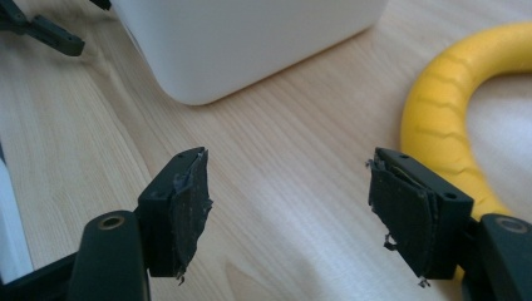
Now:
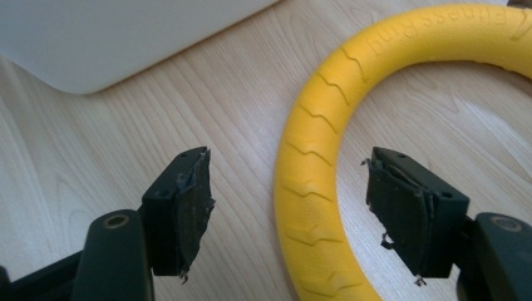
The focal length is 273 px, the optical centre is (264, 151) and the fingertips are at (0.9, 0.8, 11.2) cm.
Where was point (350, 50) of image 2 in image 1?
[454, 56]
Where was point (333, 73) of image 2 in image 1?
[444, 73]
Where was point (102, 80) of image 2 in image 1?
[213, 91]
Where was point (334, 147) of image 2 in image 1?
[464, 133]
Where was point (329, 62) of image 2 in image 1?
[435, 66]
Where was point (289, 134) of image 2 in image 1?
[419, 124]
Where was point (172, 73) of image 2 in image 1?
[274, 89]
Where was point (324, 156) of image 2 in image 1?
[461, 139]
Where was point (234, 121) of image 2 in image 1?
[341, 127]
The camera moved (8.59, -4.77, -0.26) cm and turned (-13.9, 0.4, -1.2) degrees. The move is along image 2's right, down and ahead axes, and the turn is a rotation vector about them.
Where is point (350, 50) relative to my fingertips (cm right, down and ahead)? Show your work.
Match in image 1: (454, 56)
Lens distortion: small
Corrected for the turn = (454, 56) rotated by (13.9, -0.4, 1.2) degrees = (478, -21)
Disparity in x = 478 - 350 = 128 px
Pixels from centre = 478 - 264 = 214 px
Depth = (focal length * move right - pixels from centre * move ahead) / disparity = (273 * 8.59 - 214 * (-0.26)) / 128 = (2345.07 - (-55.64)) / 128 = 2400.71 / 128 = 18.8 cm
Right of the camera = (x - centre x) * depth / focal length = (350 - 264) * 18.8 / 273 = 5.9 cm
Down from the camera = (y - centre y) * depth / focal length = (50 - 151) * 18.8 / 273 = -7.0 cm
Offset = (right, down, depth) - fingertips = (5.9, -7.0, 18.8) - (0.9, 0.8, 11.2) = (5.0, -7.8, 7.6) cm
Between the fingers? no
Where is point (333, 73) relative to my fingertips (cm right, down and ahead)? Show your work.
Match in image 1: (444, 73)
Lens distortion: small
Corrected for the turn = (444, 73) rotated by (13.9, -0.4, 1.2) degrees = (463, -1)
Disparity in x = 463 - 333 = 130 px
Pixels from centre = 463 - 264 = 199 px
Depth = (focal length * move right - pixels from centre * move ahead) / disparity = (273 * 8.59 - 199 * (-0.26)) / 130 = (2345.07 - (-51.74)) / 130 = 2396.81 / 130 = 18.4 cm
Right of the camera = (x - centre x) * depth / focal length = (333 - 264) * 18.4 / 273 = 4.7 cm
Down from the camera = (y - centre y) * depth / focal length = (73 - 151) * 18.4 / 273 = -5.3 cm
Offset = (right, down, depth) - fingertips = (4.7, -5.3, 18.4) - (0.9, 0.8, 11.2) = (3.8, -6.1, 7.2) cm
Between the fingers? no
